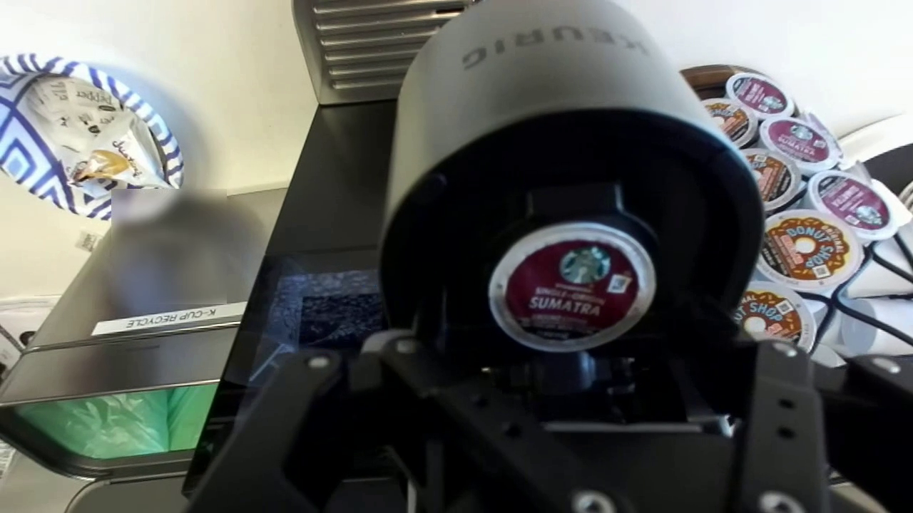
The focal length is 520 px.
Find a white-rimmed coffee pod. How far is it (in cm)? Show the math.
Position in the image: (573, 287)
Edges: (488, 286), (655, 286)
Apparent size = 655 - 488 = 167 px
Physical size ~ 5.1 cm
Depth = focal length * physical size / apparent size = 520 * 5.1 / 167 = 15.9 cm
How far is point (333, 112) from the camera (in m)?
0.388
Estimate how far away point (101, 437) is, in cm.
43.0
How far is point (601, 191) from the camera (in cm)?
14.6
